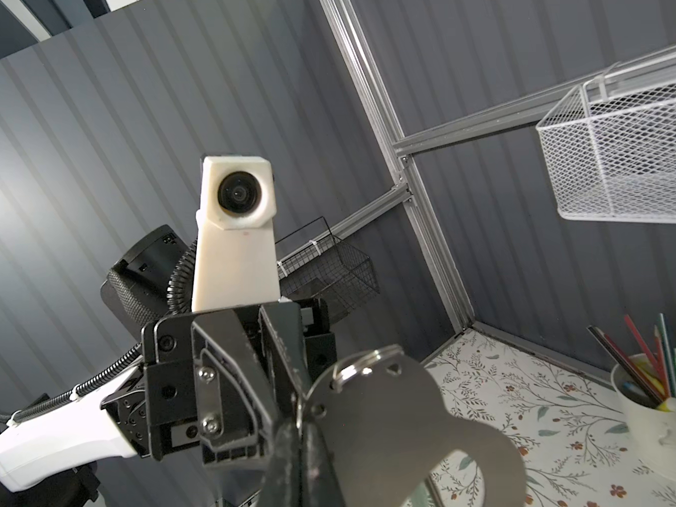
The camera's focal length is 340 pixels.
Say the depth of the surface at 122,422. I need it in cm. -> 25.3
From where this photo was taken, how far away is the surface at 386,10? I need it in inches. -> 26.1
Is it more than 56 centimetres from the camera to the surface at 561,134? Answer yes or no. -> No
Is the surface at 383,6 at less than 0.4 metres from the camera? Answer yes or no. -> No
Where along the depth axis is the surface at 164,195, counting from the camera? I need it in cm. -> 64.5
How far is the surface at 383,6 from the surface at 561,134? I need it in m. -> 0.458
